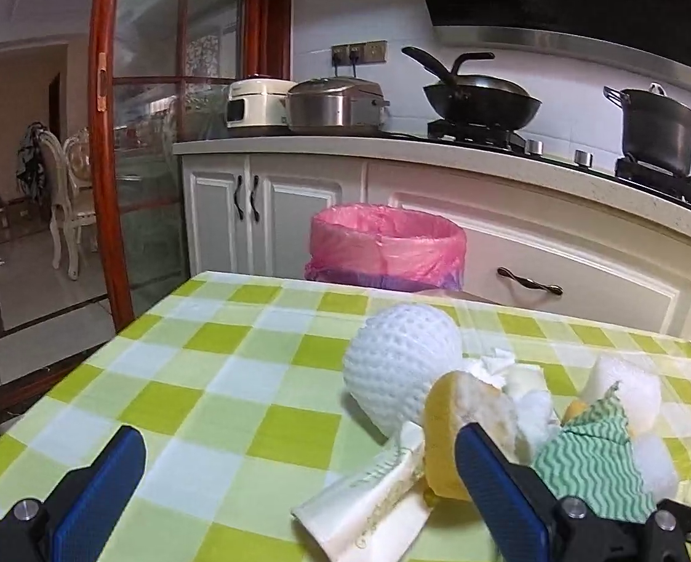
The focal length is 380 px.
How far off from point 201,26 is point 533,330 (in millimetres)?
1599

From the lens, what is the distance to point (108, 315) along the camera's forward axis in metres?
1.62

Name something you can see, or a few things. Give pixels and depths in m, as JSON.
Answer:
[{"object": "pink-lined bin", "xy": [385, 247], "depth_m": 0.497}]

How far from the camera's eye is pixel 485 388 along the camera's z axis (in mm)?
194

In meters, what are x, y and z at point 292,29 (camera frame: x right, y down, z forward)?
(-0.197, -1.139, 1.429)

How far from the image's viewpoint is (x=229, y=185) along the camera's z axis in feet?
3.46

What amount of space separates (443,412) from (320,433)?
0.11 m

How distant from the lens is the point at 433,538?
0.17m

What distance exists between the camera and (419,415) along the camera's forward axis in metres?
0.22

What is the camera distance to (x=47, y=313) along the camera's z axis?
160.2 centimetres

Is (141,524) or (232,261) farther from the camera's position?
(232,261)

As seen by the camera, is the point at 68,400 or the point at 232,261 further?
the point at 232,261

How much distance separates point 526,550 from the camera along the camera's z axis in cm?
6.2

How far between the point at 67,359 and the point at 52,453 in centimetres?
141.7

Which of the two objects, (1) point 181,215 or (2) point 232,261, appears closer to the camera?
(2) point 232,261

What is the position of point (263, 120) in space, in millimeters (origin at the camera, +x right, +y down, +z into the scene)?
(-265, -558, 1206)

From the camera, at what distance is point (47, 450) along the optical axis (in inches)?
7.60

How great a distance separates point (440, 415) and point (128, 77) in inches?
57.54
